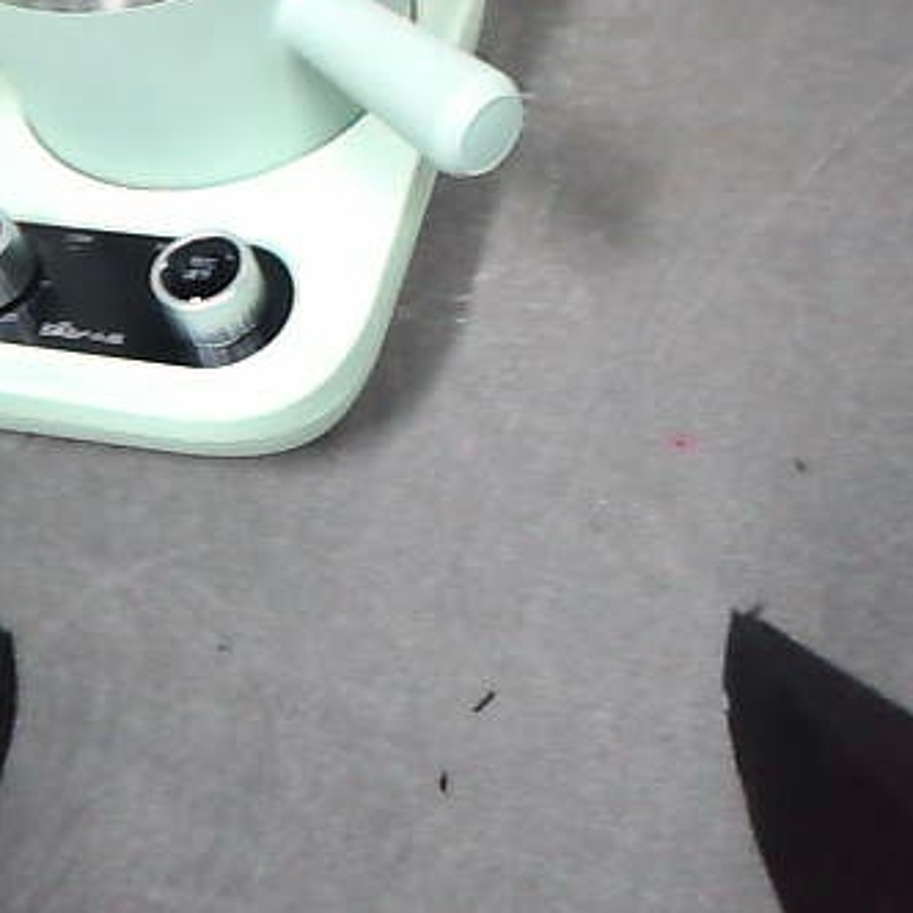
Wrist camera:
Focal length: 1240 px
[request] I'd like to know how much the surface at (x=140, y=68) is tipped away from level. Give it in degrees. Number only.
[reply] 88
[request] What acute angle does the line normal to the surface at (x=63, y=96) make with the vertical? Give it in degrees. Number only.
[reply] 89
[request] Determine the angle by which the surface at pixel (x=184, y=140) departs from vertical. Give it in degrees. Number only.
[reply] 2
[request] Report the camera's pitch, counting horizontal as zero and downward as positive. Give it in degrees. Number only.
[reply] 59
